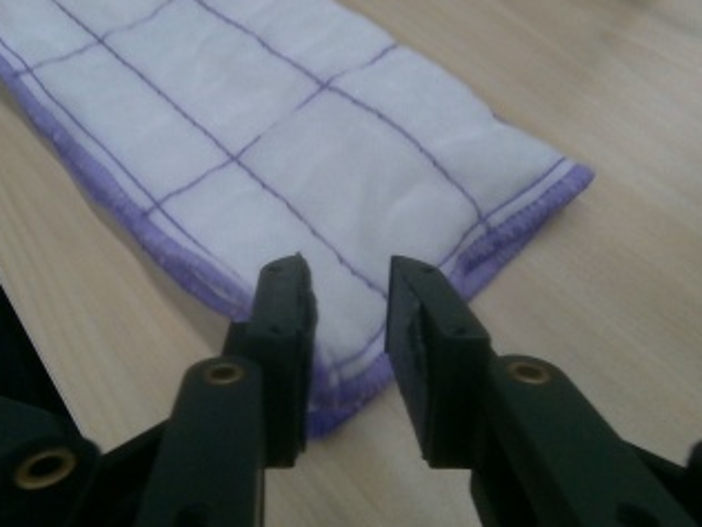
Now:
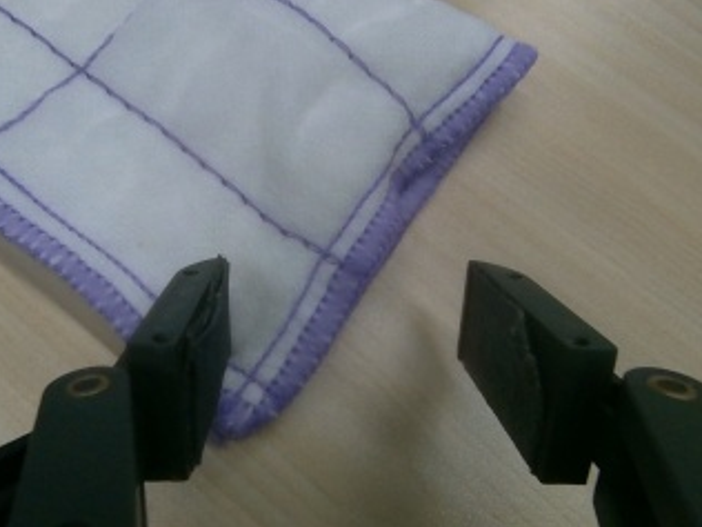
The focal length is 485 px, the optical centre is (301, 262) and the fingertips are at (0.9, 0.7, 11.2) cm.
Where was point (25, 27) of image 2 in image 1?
[201, 129]
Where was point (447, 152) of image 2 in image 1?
[509, 245]
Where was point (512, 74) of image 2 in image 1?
[570, 188]
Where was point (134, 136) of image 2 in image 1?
[265, 206]
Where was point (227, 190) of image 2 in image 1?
[329, 250]
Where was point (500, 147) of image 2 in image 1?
[560, 247]
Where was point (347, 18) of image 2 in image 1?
[435, 136]
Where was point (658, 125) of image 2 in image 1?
out of view
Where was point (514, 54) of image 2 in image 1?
[573, 172]
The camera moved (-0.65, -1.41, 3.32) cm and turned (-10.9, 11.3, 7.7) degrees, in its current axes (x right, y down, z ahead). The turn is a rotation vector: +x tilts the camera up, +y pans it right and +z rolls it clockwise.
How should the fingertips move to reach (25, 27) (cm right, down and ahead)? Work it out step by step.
Match in image 1: (201, 129)
Lens distortion: small, but the shift is too small to rely on once the turn is undone
Estimated depth ≈ 14.0 cm
Right of the camera = (x − centre x) × depth / focal length = (25 − 301) × 14.0 / 485 = -8.0 cm
Down from the camera = (y − centre y) × depth / focal length = (27 − 262) × 14.0 / 485 = -6.8 cm
From the fingertips = (right, down, depth) − fingertips = (-8.0, -6.8, 14.0) − (0.9, 0.7, 11.2) = (-8.9, -7.5, 2.8) cm
Between the fingers? no
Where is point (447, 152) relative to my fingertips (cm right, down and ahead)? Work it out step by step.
Match in image 1: (509, 245)
Lens distortion: small
Without the rotation = (509, 245) rotated by (10.9, -11.3, -7.7) degrees = (398, 134)
Disparity in x = 398 − 447 = -49 px
Pixels from centre = 398 − 301 = 97 px
Depth = (focal length × move right − pixels from centre × move ahead) / disparity = (485 × (-0.65) − 97 × 3.32) / (-49) = (-315.25 − 322.04) / (-49) = -637.29 / (-49) = 13.0 cm
Right of the camera = (x − centre x) × depth / focal length = (447 − 301) × 13.0 / 485 = 3.9 cm
Down from the camera = (y − centre y) × depth / focal length = (152 − 262) × 13.0 / 485 = -2.9 cm
From the fingertips = (right, down, depth) − fingertips = (3.9, -2.9, 13.0) − (0.9, 0.7, 11.2) = (3.0, -3.6, 1.8) cm
Between the fingers? no
